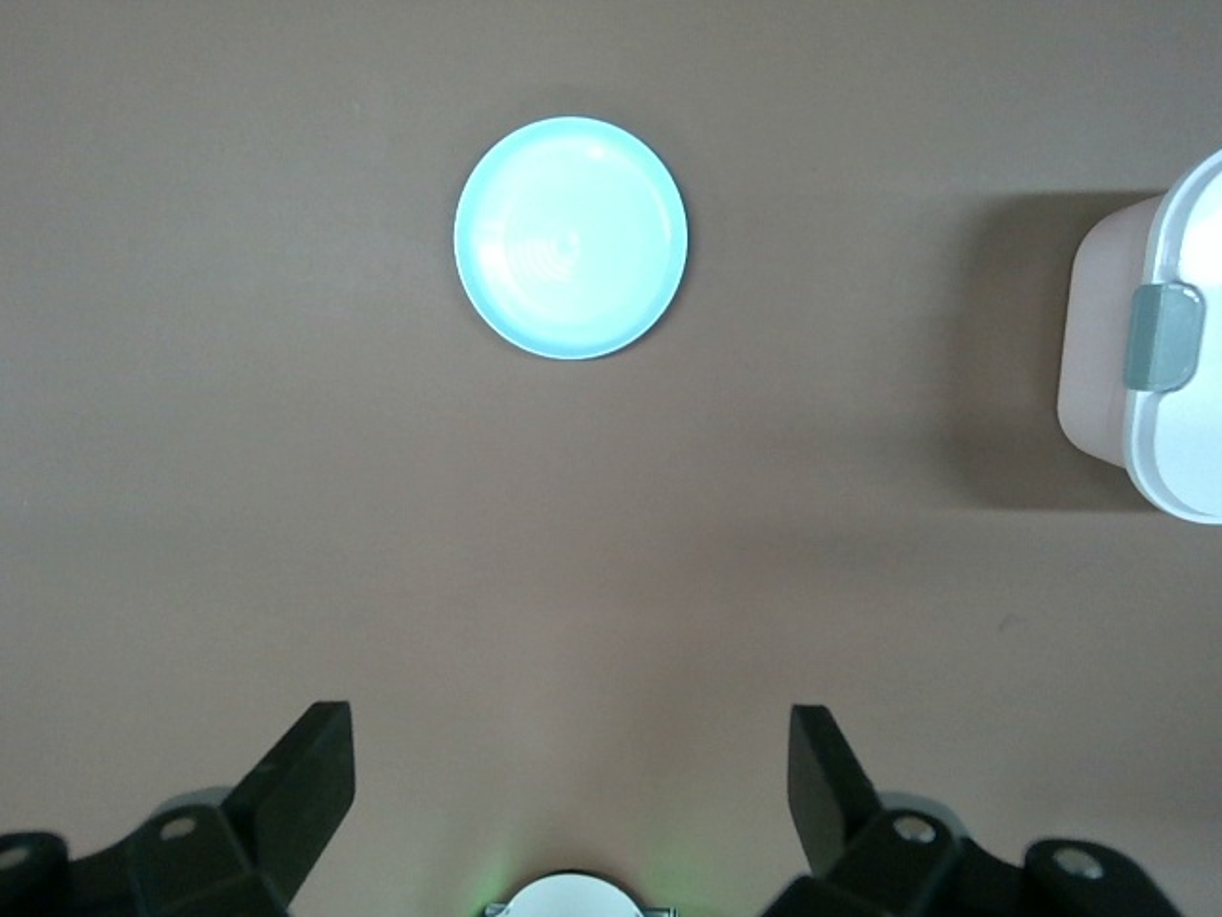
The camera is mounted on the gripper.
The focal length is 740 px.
Judging by the image, how wide do you think the empty light blue plate located at (571, 237) is? Use cm.

18.7 centimeters

